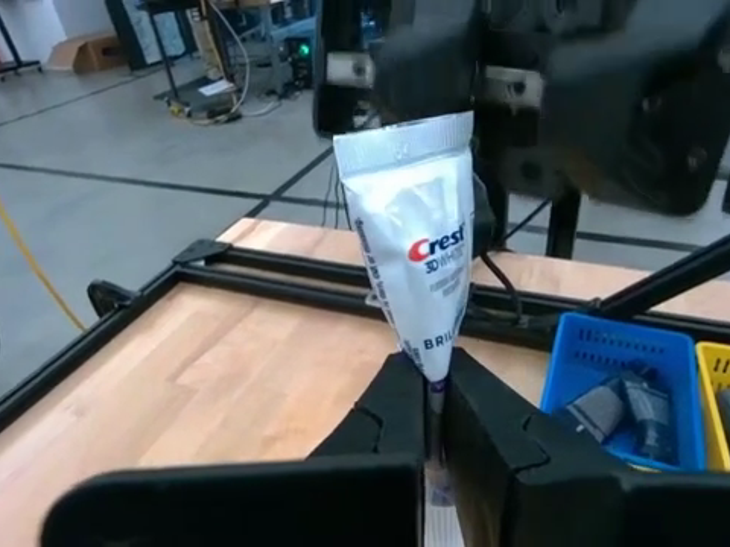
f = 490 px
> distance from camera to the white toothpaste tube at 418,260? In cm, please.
8.7 cm
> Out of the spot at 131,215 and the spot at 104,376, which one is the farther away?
The spot at 131,215
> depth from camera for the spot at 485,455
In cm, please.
6.9 cm
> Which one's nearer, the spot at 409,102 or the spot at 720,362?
The spot at 409,102
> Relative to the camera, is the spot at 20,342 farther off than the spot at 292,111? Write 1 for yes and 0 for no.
0
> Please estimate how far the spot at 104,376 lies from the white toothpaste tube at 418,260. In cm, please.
55.5 cm
